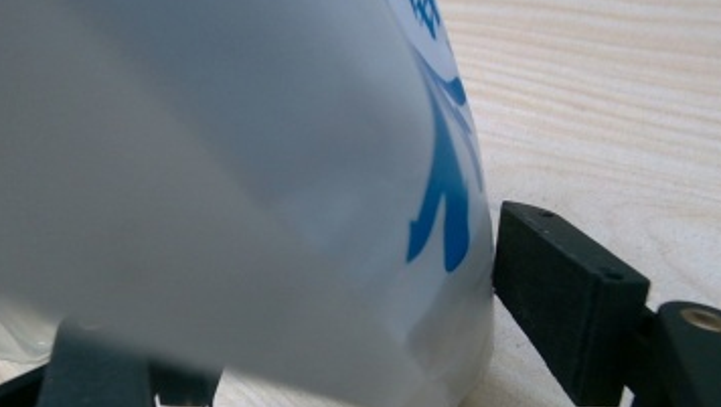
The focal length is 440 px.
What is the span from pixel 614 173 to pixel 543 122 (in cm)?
3.3

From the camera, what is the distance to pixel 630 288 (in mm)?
66

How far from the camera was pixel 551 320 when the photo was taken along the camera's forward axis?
0.076 meters

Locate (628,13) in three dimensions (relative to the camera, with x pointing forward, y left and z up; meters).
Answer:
(0.199, -0.117, 0.084)

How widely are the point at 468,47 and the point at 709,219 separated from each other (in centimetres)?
11.9

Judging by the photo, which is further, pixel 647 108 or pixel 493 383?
pixel 647 108

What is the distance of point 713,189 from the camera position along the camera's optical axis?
0.499ft

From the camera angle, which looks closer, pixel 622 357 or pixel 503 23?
pixel 622 357

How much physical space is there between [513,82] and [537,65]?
0.013m

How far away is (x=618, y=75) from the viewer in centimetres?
18.3

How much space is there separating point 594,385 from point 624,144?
0.125m

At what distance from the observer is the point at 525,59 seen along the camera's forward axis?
0.200m

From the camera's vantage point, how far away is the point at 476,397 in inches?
5.35

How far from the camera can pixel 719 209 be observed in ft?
0.487

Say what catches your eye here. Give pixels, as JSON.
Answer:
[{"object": "bag", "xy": [211, 165]}]

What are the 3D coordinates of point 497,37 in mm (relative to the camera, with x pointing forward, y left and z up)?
(210, -64, 78)

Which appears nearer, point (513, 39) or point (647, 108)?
point (647, 108)

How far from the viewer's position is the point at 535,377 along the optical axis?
0.444 ft
